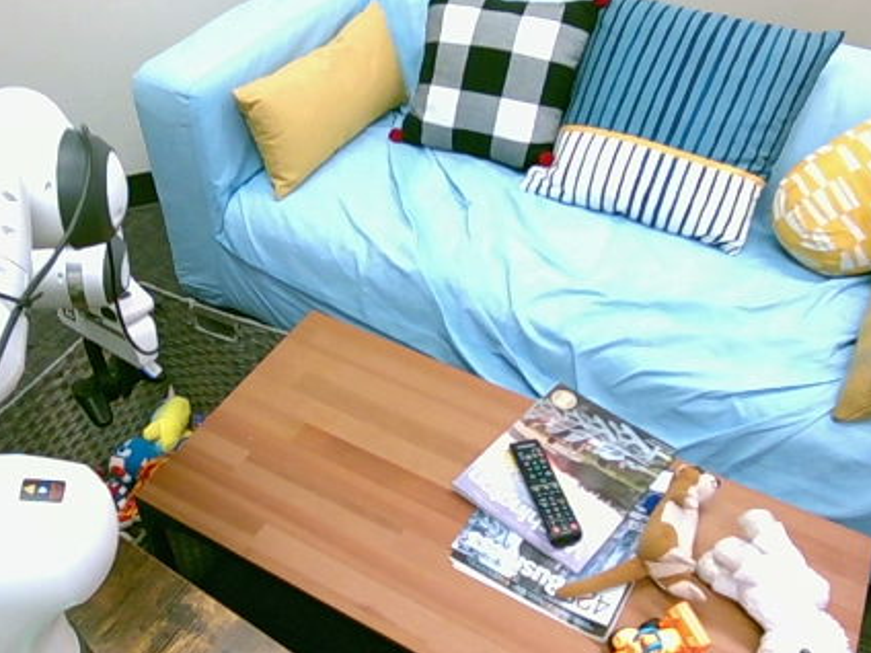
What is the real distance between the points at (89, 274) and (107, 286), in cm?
2.8
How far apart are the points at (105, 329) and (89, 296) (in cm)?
16.6
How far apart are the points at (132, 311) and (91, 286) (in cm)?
11.9
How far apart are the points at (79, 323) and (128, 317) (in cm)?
14.3
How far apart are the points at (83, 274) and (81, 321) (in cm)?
22.3
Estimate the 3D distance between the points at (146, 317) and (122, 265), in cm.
14.0
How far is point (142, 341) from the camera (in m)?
1.246
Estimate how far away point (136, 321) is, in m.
1.240
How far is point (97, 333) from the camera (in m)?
1.295
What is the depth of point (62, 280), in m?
1.097
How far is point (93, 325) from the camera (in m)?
1.291
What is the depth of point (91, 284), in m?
1.106
